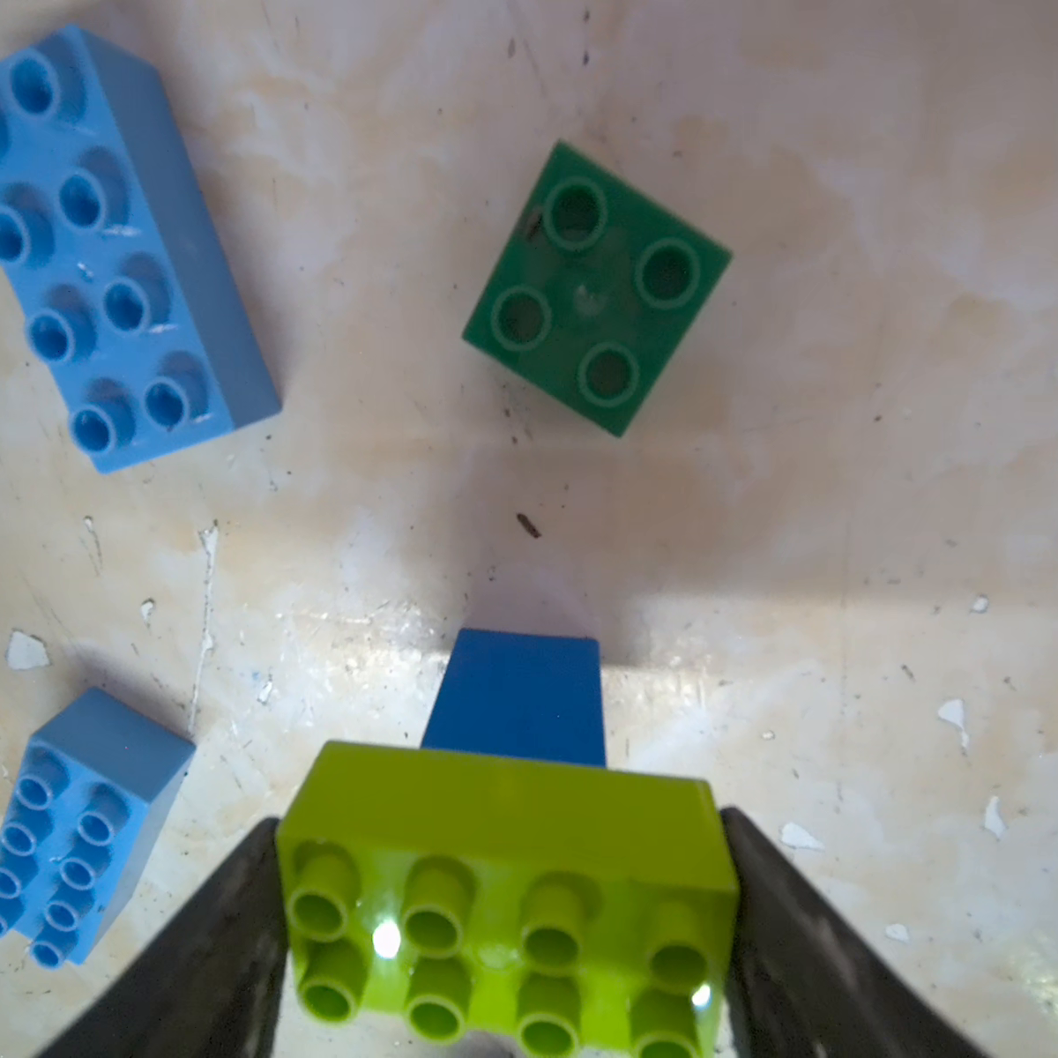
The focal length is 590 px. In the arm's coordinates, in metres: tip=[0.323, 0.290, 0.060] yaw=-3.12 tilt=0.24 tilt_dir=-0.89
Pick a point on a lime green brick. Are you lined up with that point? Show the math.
Lime green brick: at (548, 887)
Spot straight below the gripper: (501, 850)
Error right in the image ~ 0.008 m
Error up in the image ~ 0.007 m (measured parallel to the ground, though from here the point appears below the landing spot)
Image right, in the arm's axes = (cos(yaw), sin(yaw)) = (cos(-3.12), sin(-3.12)) = (-1.000, -0.022)
Image up, in the arm's axes = (-sin(yaw), cos(yaw)) = (0.022, -1.000)
Move = error right * image right + error up * image up = 0.008 * (-1.000, -0.022) + 0.007 * (0.022, -1.000) = (-0.008, -0.007) m
Goal = tip + move = (0.323, 0.290) + (-0.008, -0.007) = (0.315, 0.283) m
Length of the move = sqrt((-0.008)**2 + (-0.007)**2) = 0.011 m
Lined up (within 0.02 m)? 0.011 < 0.02, so yes
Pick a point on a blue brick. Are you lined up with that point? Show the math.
Blue brick: at (55, 130)
Spot straight below the gripper: (501, 850)
Error right in the image ~ -0.078 m
Error up in the image ~ 0.105 m
Image right, in the arm's axes = (cos(yaw), sin(yaw)) = (cos(-3.12), sin(-3.12)) = (-1.000, -0.022)
Image up, in the arm's axes = (-sin(yaw), cos(yaw)) = (0.022, -1.000)
Move = error right * image right + error up * image up = -0.078 * (-1.000, -0.022) + 0.105 * (0.022, -1.000) = (0.080, -0.103) m
Goal = tip + move = (0.323, 0.290) + (0.080, -0.103) = (0.403, 0.187) m
Length of the move = sqrt(0.080**2 + (-0.103)**2) = 0.130 m
Lined up (within 0.02 m)? 0.130 >= 0.02, so no
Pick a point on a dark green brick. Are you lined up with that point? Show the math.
Dark green brick: at (584, 328)
Spot straight below the gripper: (501, 850)
Error right in the image ~ 0.010 m
Error up in the image ~ 0.075 m
Image right, in the arm's axes = (cos(yaw), sin(yaw)) = (cos(-3.12), sin(-3.12)) = (-1.000, -0.022)
Image up, in the arm's axes = (-sin(yaw), cos(yaw)) = (0.022, -1.000)
Move = error right * image right + error up * image up = 0.010 * (-1.000, -0.022) + 0.075 * (0.022, -1.000) = (-0.008, -0.075) m
Goal = tip + move = (0.323, 0.290) + (-0.008, -0.075) = (0.315, 0.215) m
Length of the move = sqrt((-0.008)**2 + (-0.075)**2) = 0.075 m
Lined up (within 0.02 m)? 0.075 >= 0.02, so no
